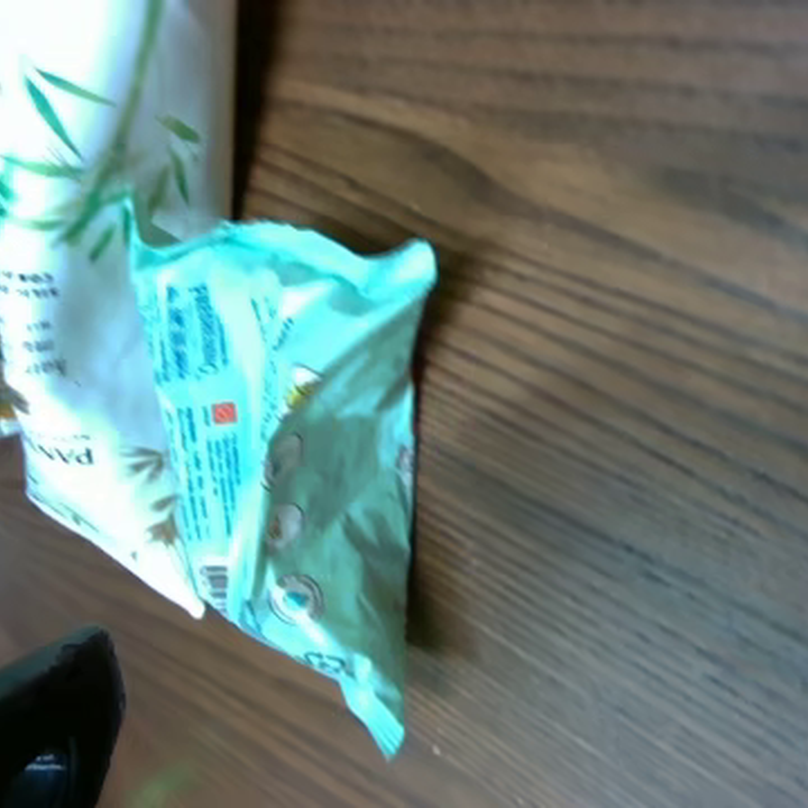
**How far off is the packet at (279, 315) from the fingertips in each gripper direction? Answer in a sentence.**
The hand-frame displacement from the fingertips to the packet at (279, 315) is 3.8 centimeters left, 2.7 centimeters up and 6.6 centimeters forward.

